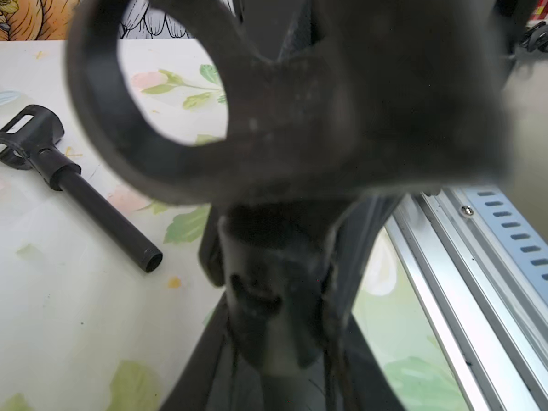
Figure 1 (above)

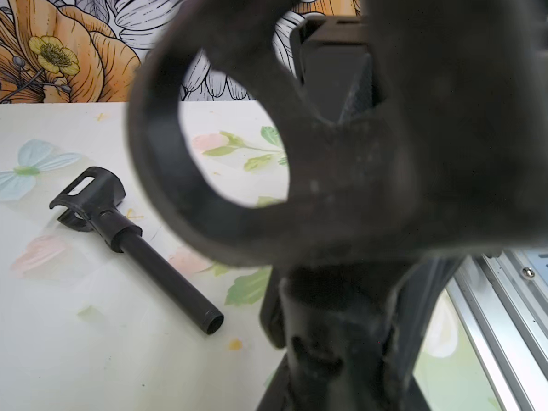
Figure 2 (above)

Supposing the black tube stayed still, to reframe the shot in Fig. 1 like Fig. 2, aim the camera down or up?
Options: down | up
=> up
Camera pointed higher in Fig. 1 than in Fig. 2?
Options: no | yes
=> no
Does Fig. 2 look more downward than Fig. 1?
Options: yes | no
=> no
